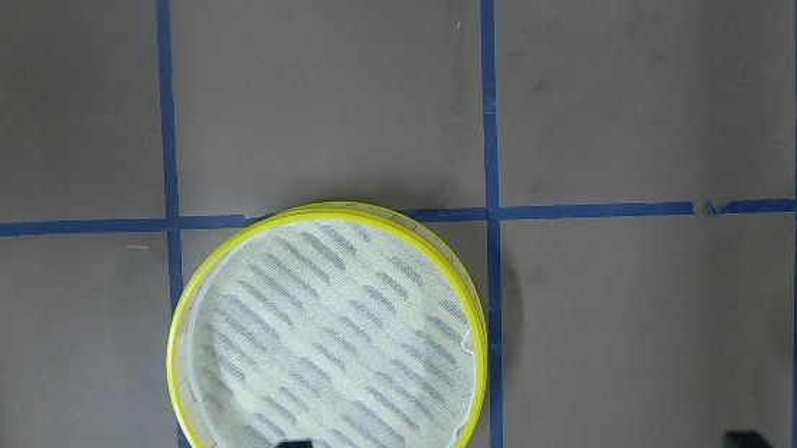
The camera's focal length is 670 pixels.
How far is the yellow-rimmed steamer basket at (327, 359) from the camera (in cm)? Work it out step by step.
Actual size ~ 22.0 cm
Opposite edges: (177, 309), (482, 406)
Size in pixels = sqrt((482 - 177)**2 + (406 - 309)**2) = 320 px
Depth = focal length * actual size / size in pixels = 670 * 22.0 / 320 = 46.1 cm
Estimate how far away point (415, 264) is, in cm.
48.8
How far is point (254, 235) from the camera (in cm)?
46.1
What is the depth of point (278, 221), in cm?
45.0
